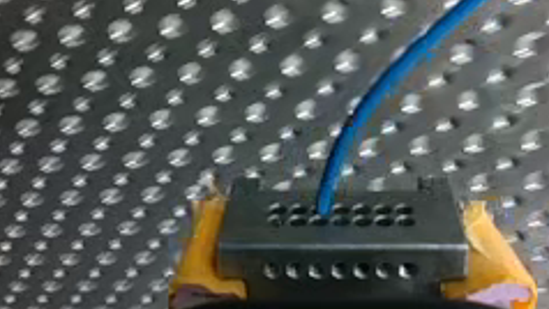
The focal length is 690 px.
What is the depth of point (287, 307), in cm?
8.2
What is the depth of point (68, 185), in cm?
30.6
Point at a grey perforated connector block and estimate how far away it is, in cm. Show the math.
Position in the image: (384, 250)
Edge pixels: (220, 240), (464, 237)
Span in the image = sqrt((464 - 220)^2 + (240 - 237)^2) = 244 px
Actual span ≈ 4.0 cm
Depth = focal length * actual span / span in the image = 690 * 4.0 / 244 = 11.3 cm
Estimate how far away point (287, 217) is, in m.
0.119
